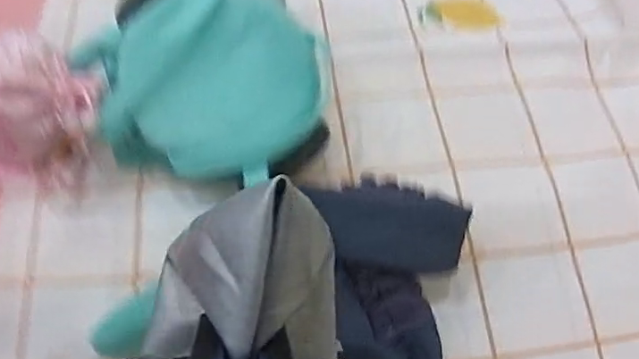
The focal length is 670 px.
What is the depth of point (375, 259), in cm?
25.4
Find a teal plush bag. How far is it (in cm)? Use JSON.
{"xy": [217, 78], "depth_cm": 28.1}
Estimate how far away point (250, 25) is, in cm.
28.2
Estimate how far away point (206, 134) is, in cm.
27.7
